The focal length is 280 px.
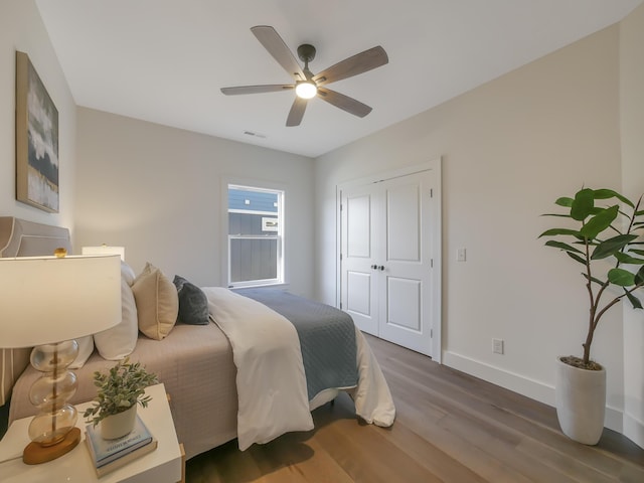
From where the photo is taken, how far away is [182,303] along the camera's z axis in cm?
180

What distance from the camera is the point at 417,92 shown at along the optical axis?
2.58m

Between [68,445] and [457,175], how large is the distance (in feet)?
10.0

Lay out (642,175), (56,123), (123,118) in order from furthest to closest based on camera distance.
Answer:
(123,118) → (56,123) → (642,175)

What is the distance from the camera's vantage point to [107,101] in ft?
9.05

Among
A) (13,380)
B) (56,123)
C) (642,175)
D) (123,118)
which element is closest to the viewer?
(13,380)

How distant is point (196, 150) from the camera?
3.53 meters

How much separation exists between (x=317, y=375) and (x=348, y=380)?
26 cm

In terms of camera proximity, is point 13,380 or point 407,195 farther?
point 407,195

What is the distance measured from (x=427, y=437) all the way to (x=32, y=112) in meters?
2.97

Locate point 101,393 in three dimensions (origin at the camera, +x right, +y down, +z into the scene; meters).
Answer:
(-0.72, 0.50, 0.91)

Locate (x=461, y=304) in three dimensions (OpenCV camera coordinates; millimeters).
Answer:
(1324, 598, 2648)

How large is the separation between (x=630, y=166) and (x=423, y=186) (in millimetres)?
1509

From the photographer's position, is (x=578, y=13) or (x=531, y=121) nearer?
(x=578, y=13)

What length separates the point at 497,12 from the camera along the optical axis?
5.55 feet

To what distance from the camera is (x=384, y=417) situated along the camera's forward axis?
1.85 metres

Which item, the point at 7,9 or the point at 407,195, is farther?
the point at 407,195

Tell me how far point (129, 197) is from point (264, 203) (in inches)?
67.0

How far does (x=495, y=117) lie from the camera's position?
2404mm

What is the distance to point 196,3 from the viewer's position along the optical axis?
5.39 ft

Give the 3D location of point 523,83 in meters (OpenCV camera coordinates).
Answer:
(1.62, -1.27, 2.23)

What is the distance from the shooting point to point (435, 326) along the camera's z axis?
284 centimetres

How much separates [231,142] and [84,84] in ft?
5.21
